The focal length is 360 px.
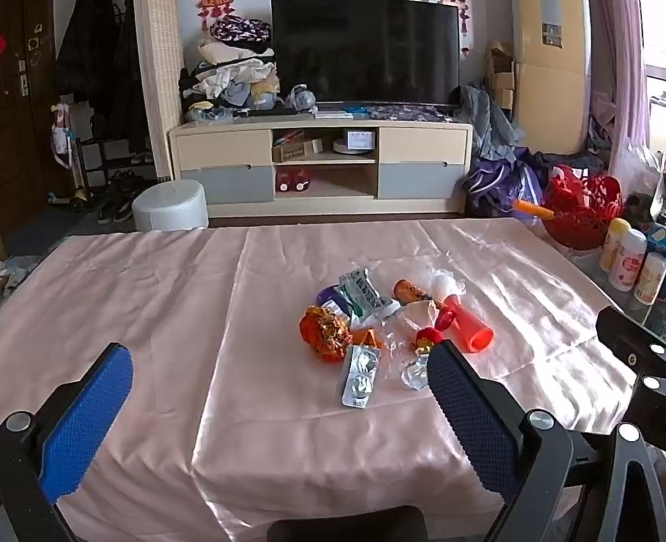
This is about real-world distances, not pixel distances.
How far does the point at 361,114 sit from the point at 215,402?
161.4 centimetres

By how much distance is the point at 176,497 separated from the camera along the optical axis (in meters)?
0.290

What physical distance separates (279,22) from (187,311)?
1753 millimetres

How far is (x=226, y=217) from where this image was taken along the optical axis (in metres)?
1.708

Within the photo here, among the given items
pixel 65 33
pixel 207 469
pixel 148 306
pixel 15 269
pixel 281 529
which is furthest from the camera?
pixel 65 33

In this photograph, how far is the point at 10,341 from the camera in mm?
363

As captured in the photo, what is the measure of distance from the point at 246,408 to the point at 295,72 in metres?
1.813

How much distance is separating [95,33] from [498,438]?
2.327 meters

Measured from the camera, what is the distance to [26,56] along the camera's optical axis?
1398 mm

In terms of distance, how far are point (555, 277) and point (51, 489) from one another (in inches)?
26.39

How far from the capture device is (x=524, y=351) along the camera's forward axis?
1.340ft

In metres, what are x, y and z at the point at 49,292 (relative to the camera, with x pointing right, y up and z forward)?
(-0.478, -0.047, 0.478)

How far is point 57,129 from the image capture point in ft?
5.161

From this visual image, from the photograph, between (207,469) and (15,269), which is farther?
(15,269)

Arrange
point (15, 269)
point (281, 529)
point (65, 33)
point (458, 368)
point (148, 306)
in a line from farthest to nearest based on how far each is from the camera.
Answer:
point (65, 33) > point (15, 269) > point (148, 306) > point (281, 529) > point (458, 368)

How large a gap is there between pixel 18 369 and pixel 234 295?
33.4 cm

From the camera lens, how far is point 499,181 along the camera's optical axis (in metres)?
1.644

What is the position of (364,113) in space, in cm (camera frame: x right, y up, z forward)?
(17.0, 76.0, 165.7)

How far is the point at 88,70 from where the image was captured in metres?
1.465

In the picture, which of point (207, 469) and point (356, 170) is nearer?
point (207, 469)

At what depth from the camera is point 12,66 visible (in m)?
1.306

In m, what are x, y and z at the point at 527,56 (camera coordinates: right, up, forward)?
(1.148, 1.148, 1.563)

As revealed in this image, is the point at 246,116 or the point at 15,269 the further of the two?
the point at 246,116
